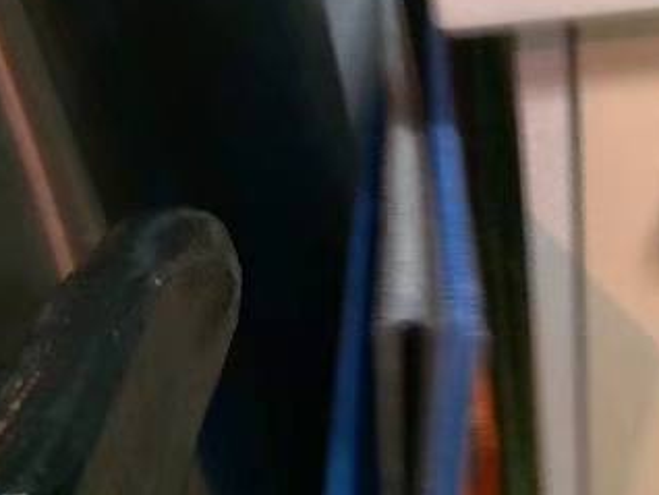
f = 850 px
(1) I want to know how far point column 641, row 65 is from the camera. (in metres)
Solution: 0.280
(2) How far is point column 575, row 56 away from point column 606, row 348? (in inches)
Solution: 5.9
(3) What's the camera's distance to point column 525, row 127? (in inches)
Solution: 12.0
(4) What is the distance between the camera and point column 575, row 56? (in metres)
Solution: 0.280
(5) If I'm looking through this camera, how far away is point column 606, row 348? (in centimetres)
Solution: 37.1
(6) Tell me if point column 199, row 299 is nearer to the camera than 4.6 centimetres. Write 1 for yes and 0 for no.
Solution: 0
